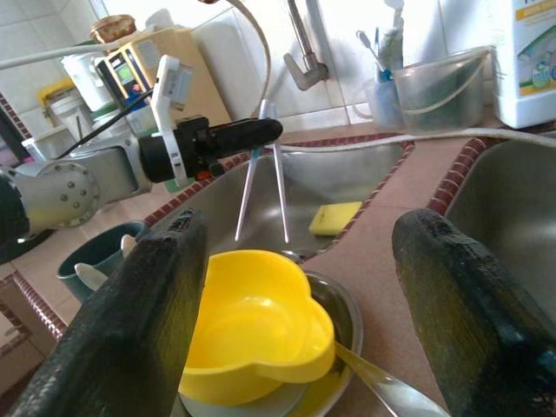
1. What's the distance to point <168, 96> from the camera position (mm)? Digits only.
304
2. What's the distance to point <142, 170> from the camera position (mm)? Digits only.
318
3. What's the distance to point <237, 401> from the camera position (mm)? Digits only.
193
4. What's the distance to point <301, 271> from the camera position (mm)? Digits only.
238
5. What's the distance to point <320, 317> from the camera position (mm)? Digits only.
205
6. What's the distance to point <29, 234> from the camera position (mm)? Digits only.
261
